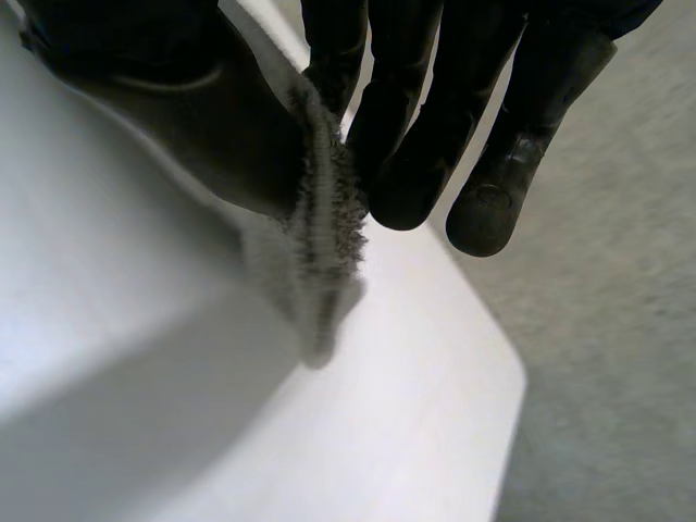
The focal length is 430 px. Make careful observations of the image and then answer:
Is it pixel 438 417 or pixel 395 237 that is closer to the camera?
pixel 438 417

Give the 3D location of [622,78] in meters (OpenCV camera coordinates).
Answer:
(0.357, -0.229, 0.544)

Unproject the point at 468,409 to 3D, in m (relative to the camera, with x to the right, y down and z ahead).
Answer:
(0.150, 0.184, 0.516)

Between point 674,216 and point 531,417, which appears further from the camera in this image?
point 531,417

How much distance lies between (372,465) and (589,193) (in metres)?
0.478

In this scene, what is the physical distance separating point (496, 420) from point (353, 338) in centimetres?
25.7

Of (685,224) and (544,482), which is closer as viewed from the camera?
(685,224)

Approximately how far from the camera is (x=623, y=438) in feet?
2.205

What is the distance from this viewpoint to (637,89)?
0.540 metres

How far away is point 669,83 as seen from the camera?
0.523 m

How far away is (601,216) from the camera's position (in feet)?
1.966

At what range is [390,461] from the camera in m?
0.387

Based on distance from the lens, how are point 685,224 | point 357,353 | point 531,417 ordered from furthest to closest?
point 531,417, point 685,224, point 357,353

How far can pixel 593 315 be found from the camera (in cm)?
64.2

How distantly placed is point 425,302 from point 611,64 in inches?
15.33

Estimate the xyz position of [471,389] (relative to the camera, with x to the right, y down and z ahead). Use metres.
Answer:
(0.162, 0.169, 0.544)

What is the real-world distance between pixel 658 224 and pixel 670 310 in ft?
0.408

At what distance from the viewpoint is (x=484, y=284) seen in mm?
710

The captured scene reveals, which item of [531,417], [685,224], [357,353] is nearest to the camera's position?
[357,353]

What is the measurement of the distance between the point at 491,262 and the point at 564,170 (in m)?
0.177

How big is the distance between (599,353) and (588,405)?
9.5 centimetres

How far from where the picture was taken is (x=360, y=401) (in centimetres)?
39.5

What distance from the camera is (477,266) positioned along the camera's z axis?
70.7 cm
